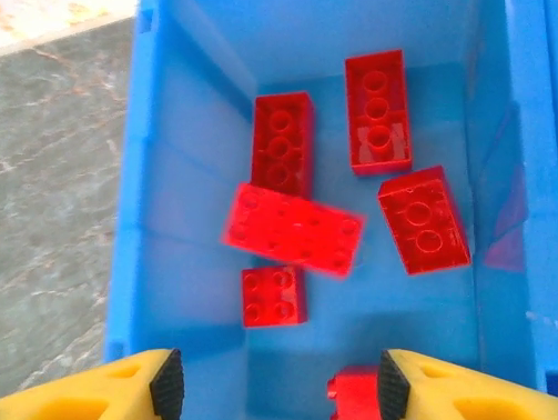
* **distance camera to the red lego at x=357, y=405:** 20 centimetres
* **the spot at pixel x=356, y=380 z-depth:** 20 centimetres
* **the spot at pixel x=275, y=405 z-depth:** 24 centimetres
